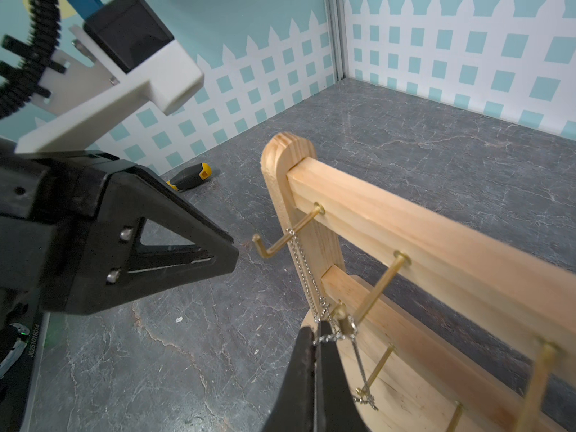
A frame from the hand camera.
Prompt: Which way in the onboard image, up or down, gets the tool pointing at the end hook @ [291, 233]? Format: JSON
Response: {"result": "up"}

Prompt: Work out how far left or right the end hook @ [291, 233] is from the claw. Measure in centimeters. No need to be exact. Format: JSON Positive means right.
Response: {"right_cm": -1}

